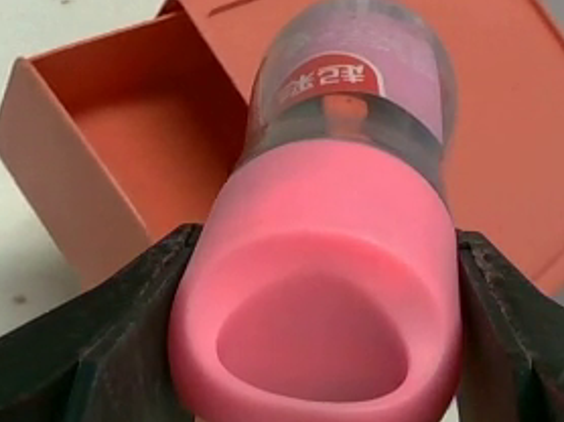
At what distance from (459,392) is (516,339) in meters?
0.040

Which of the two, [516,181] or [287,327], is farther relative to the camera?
[516,181]

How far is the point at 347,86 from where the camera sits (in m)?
0.154

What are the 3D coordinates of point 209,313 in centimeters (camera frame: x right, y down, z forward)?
(-1.0, 1.4, 11.3)

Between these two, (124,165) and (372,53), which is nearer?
(372,53)

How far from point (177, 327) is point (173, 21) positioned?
0.727 feet

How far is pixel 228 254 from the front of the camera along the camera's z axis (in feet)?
0.367

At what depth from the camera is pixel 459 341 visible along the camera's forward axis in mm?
114

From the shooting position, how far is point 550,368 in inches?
3.18

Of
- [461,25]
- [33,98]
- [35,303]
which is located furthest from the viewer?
[35,303]

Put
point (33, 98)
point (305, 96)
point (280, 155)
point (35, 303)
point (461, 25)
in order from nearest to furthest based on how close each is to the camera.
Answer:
point (280, 155) → point (305, 96) → point (33, 98) → point (461, 25) → point (35, 303)

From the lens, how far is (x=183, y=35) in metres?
0.332

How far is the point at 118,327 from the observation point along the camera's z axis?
9.9cm

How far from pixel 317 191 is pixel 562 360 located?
0.150 ft

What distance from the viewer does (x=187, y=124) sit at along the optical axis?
14.26 inches

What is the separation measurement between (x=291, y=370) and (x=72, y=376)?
37 mm

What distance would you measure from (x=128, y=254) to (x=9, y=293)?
20.5 centimetres

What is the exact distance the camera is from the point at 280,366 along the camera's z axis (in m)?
0.113

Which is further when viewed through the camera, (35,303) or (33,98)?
(35,303)

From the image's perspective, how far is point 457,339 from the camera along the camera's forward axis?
0.113 meters

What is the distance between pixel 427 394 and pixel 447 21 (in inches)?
11.49

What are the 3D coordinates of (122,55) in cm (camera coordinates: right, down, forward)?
(-6.2, -6.1, 31.5)

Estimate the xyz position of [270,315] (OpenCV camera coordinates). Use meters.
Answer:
(-0.001, 0.014, 0.112)
